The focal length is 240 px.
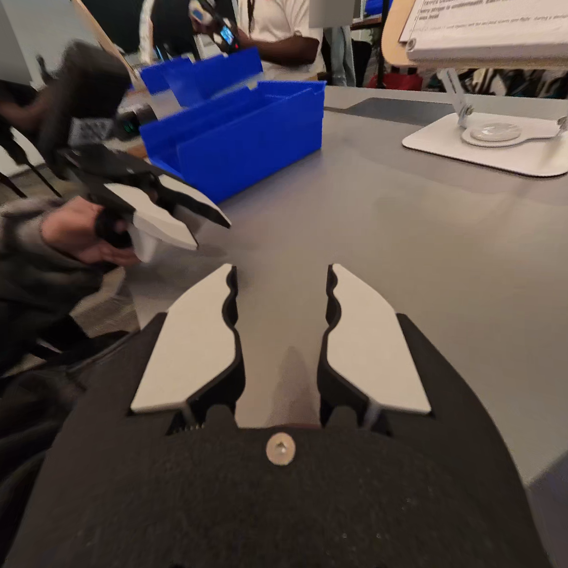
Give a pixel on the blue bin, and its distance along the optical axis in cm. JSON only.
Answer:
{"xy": [245, 144], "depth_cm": 37.5}

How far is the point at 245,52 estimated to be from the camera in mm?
816

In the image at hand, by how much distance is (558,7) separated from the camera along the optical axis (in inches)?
8.65

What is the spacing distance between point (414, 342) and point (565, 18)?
1.198 feet

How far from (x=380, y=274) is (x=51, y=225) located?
1.143ft

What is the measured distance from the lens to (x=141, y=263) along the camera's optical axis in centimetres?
33.6

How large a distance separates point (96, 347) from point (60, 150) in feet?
0.927

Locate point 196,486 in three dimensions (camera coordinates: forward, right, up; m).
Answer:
(0.044, -0.016, -0.037)

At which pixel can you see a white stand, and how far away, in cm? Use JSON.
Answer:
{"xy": [492, 144], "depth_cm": 35.0}

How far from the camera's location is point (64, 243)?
0.855 ft

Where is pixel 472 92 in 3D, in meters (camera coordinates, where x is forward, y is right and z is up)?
(1.545, 1.223, 1.244)

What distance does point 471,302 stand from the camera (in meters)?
0.207

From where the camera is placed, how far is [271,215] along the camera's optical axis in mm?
356

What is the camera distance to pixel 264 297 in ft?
0.838

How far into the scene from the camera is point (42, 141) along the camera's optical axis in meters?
0.221

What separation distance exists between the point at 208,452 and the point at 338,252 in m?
0.254

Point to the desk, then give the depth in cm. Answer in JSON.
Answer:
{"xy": [400, 245], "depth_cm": 26.7}

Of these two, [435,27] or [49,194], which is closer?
[435,27]

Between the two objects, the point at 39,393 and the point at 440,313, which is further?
the point at 39,393

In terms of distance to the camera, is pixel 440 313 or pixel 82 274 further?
pixel 82 274
